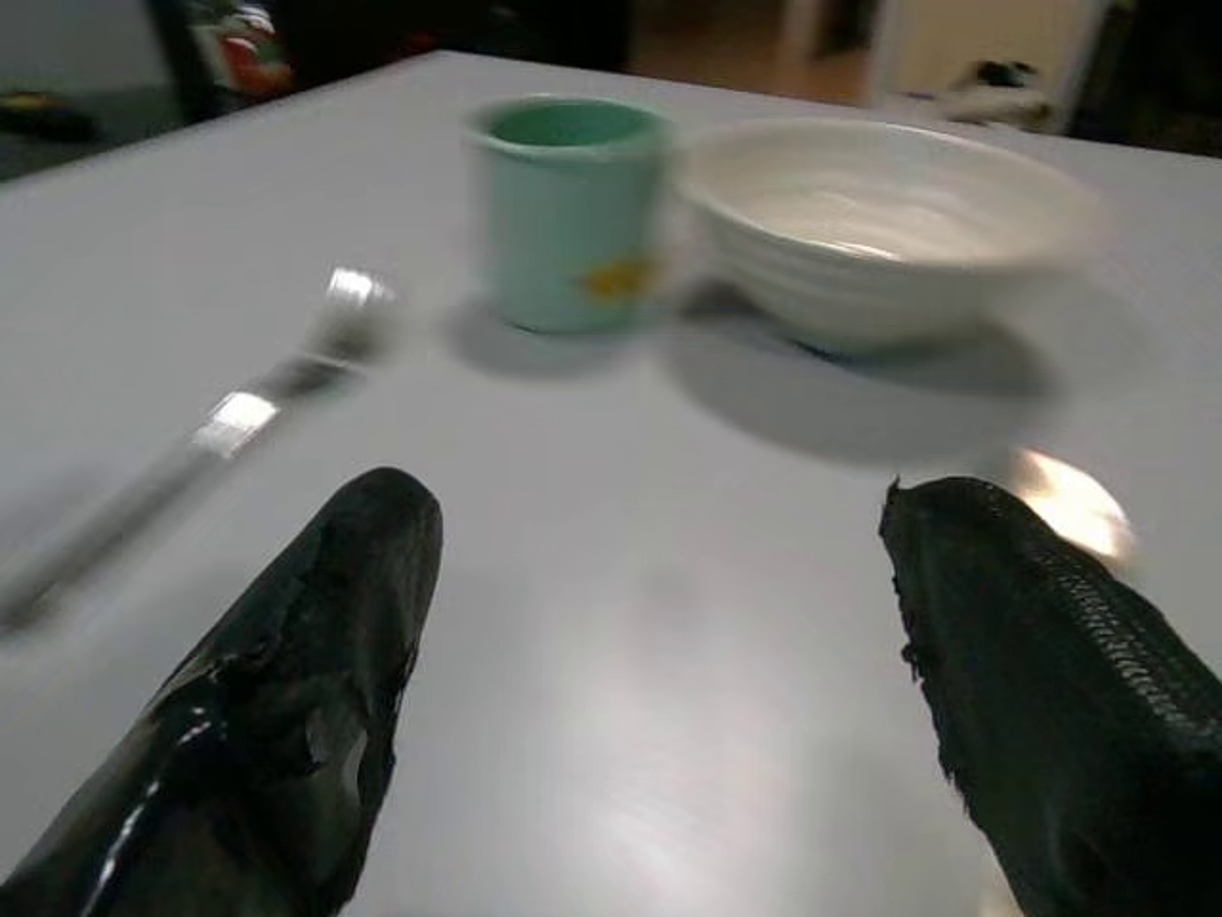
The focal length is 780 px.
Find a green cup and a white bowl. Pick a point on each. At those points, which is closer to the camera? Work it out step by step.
Green cup: at (568, 209), depth ≈ 30.0 cm
White bowl: at (884, 228), depth ≈ 37.1 cm
Comparison: 30.0 < 37.1
Closer: green cup
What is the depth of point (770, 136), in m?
0.369
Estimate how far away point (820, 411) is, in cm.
30.1
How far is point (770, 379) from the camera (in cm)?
31.7
